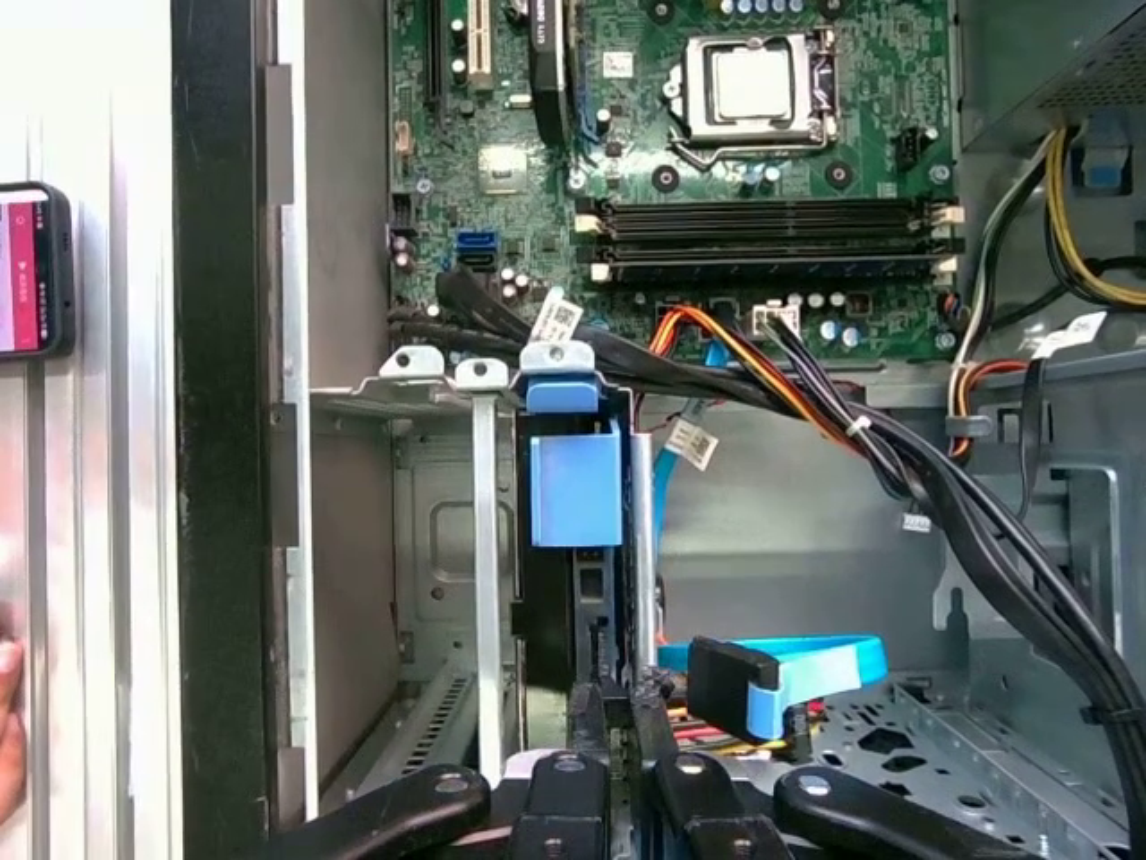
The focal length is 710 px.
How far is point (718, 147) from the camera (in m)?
0.306
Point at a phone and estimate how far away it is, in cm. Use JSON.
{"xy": [27, 269], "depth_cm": 31.4}
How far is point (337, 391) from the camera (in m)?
0.168
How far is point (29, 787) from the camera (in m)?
0.327
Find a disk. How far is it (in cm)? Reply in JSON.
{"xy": [573, 486], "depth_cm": 16.6}
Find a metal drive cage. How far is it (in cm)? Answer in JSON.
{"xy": [439, 540], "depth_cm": 31.9}
